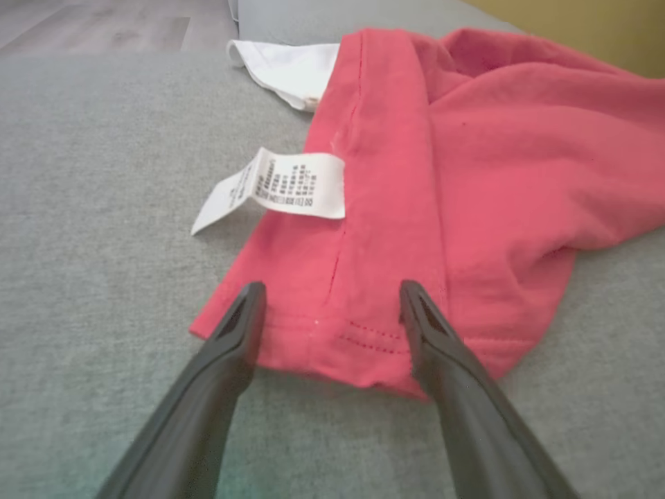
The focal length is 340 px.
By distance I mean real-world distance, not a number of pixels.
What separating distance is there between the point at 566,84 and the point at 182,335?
256mm

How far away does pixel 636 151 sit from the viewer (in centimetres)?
17.5

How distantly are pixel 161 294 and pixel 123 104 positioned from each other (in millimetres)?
145

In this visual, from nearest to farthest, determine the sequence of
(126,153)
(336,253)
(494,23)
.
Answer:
(336,253), (126,153), (494,23)

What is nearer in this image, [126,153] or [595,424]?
[595,424]

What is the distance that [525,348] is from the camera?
10.6 centimetres

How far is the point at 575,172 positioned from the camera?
15.4 centimetres

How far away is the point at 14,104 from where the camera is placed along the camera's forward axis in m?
0.189

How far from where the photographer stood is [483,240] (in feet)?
0.404

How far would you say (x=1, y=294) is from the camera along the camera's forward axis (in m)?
0.103

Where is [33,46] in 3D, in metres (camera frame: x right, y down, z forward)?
(-1.237, -0.842, 1.368)

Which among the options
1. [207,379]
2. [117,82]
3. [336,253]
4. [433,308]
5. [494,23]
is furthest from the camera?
[494,23]

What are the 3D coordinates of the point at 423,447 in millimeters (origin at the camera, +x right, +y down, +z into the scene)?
(25, 54, 90)

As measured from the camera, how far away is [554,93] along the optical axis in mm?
210

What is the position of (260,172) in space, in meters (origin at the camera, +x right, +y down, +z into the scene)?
(-0.026, -0.028, 0.123)

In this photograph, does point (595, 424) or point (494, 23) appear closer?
point (595, 424)

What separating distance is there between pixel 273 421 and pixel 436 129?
0.478ft

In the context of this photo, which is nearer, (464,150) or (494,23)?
(464,150)

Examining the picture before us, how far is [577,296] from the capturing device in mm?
127

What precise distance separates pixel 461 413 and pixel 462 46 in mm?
240

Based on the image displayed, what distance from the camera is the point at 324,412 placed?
9.2 centimetres

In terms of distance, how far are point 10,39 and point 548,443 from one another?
218.9 centimetres

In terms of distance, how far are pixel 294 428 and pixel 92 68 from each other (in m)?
0.277
